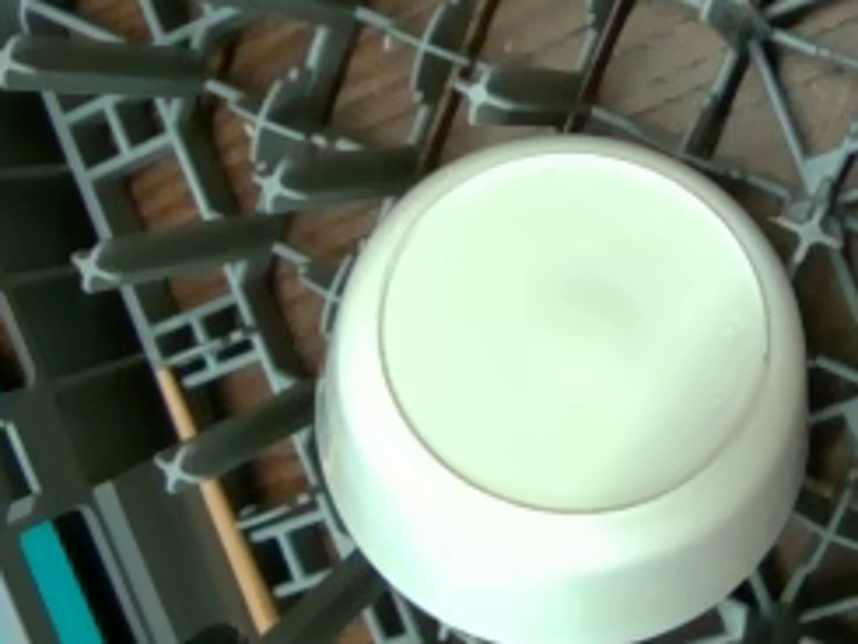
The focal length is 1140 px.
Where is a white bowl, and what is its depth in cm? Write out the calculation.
Pixel: (558, 418)
Opposite edges: (320, 393), (803, 393)
Size in pixels = 803 - 320 = 483 px
True size ≈ 10.0 cm
Distance from the camera = focal length * true size / size in pixels = 1140 * 10.0 / 483 = 23.6 cm
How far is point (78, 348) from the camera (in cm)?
33.1
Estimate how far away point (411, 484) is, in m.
0.22
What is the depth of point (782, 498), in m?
0.25
